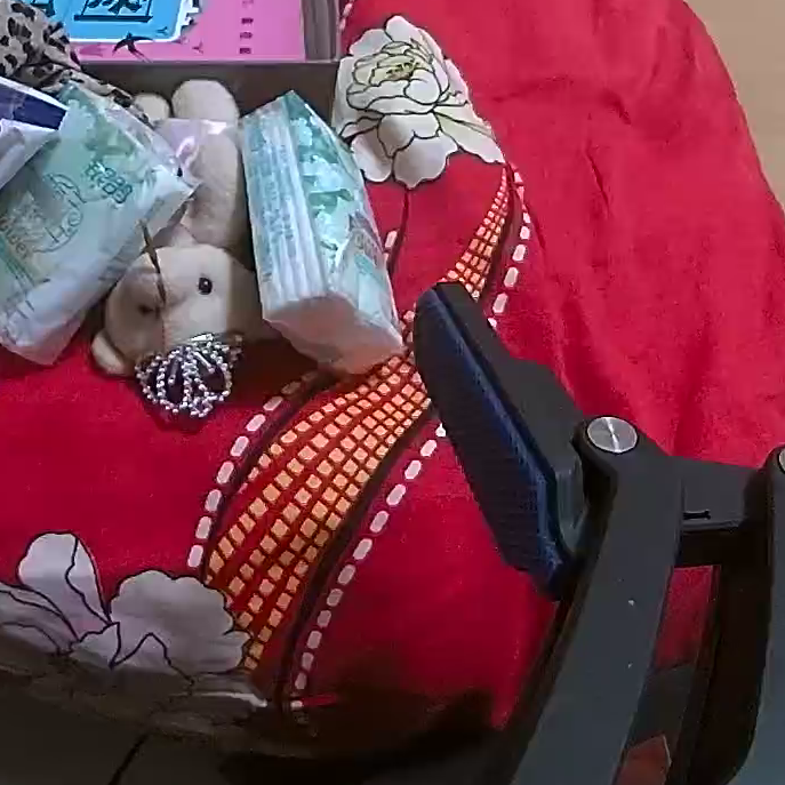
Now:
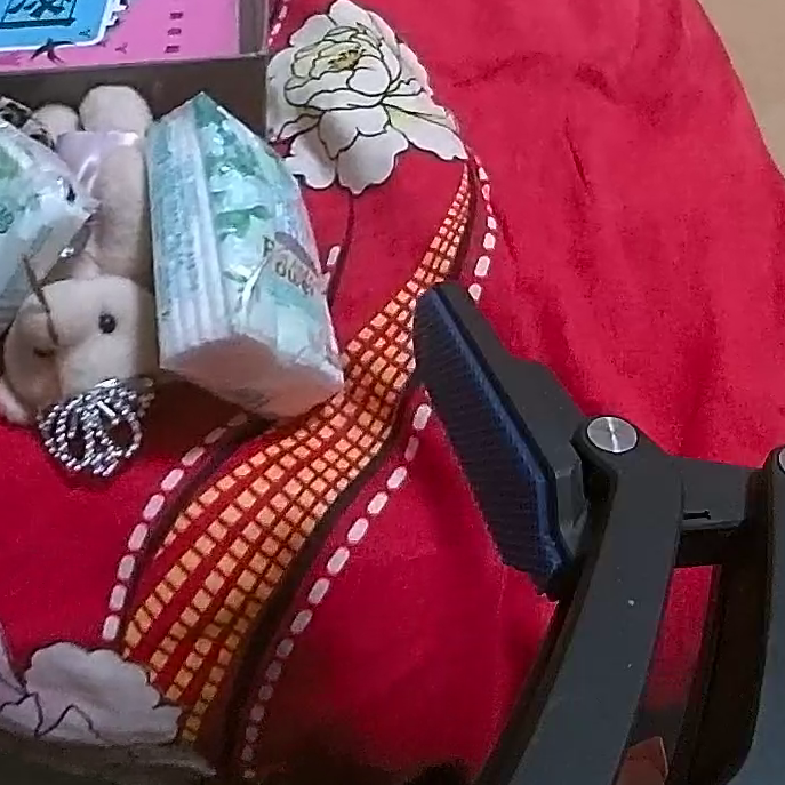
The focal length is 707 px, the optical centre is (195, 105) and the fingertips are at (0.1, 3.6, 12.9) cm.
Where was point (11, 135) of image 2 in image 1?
[125, 118]
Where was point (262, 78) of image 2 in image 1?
[333, 82]
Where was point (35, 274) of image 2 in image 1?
[149, 239]
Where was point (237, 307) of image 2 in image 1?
[331, 270]
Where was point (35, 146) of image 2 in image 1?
[146, 129]
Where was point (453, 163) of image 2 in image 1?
[494, 167]
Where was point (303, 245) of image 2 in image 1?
[372, 227]
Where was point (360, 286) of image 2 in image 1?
[415, 266]
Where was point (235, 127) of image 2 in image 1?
[319, 123]
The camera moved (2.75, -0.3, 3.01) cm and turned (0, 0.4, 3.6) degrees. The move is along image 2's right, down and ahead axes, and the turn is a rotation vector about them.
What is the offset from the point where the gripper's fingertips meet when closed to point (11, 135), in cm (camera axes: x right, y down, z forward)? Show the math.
Same point in image 1: (125, 118)
Lens distortion: small
Without the rotation = (125, 118) rotated by (0, -0.4, -3.6) degrees = (121, 123)
Shift in x = 121 - 11 = 110 px
Pixels from centre = 121 - 195 = -74 px
Depth = (focal length * move right - pixels from centre * move ahead) / shift = (707 * 2.75 - (-74) * 3.01) / 110 = (1944.25 - (-222.74)) / 110 = 2166.99 / 110 = 19.7 cm
Right of the camera = (x - centre x) * depth / focal length = (11 - 195) * 19.7 / 707 = -5.1 cm
Down from the camera = (y - centre y) * depth / focal length = (135 - 105) * 19.7 / 707 = 0.8 cm
From the fingertips = (right, down, depth) - fingertips = (-5.1, 0.8, 19.7) - (0.1, 3.6, 12.9) = (-5.2, -2.8, 6.8) cm
Would closing now pinch that exact spot? no
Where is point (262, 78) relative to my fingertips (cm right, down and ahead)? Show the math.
Same point in image 1: (333, 82)
Lens distortion: small
Without the rotation = (333, 82) rotated by (0, -0.4, -3.6) degrees = (326, 74)
Shift in x = 326 - 262 = 64 px
Pixels from centre = 326 - 195 = 131 px
Depth = (focal length * move right - pixels from centre * move ahead) / shift = (707 * 2.75 - 131 * 3.01) / 64 = (1944.25 - 394.31) / 64 = 1549.94 / 64 = 24.2 cm
Right of the camera = (x - centre x) * depth / focal length = (262 - 195) * 24.2 / 707 = 2.3 cm
Down from the camera = (y - centre y) * depth / focal length = (78 - 105) * 24.2 / 707 = -0.9 cm
From the fingertips = (right, down, depth) - fingertips = (2.3, -0.9, 24.2) - (0.1, 3.6, 12.9) = (2.2, -4.5, 11.3) cm
Would closing now pinch that exact spot? no
